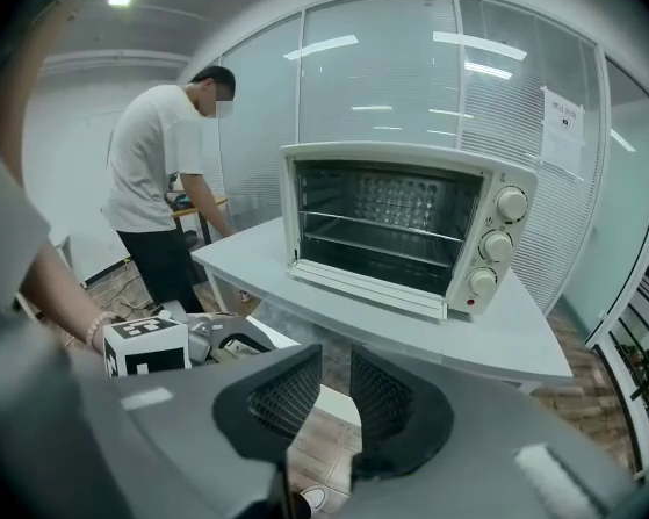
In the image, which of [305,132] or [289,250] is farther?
[305,132]

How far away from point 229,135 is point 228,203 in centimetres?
77.2

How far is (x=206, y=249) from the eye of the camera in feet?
1.79

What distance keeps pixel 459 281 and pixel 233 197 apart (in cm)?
214.7

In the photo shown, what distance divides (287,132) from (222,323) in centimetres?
148.6

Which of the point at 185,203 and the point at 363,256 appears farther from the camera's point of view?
the point at 185,203

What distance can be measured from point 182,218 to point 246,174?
1.80m

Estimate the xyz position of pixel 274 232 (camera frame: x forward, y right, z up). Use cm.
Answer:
(64.0, -18.6, 9.9)

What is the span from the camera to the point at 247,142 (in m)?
1.41

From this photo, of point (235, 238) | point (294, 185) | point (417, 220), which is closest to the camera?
point (294, 185)

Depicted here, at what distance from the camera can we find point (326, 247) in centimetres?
43.9

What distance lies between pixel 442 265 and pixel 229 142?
2.13 metres

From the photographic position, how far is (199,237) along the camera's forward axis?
98.32 inches

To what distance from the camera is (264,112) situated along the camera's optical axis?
1201mm

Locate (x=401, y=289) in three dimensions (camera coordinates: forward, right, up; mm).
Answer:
(312, 145, -58)

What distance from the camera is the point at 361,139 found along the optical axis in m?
0.99

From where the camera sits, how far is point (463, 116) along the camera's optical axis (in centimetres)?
63.5

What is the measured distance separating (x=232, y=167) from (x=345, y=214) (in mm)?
1733

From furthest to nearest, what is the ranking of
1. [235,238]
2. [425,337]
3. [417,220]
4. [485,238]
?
[235,238] > [417,220] > [425,337] > [485,238]

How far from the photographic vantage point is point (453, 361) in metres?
0.21

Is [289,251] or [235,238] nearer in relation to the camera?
[289,251]

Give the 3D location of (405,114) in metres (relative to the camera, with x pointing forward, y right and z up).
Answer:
(0.793, 0.464, 0.860)

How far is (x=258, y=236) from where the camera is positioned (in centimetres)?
61.9
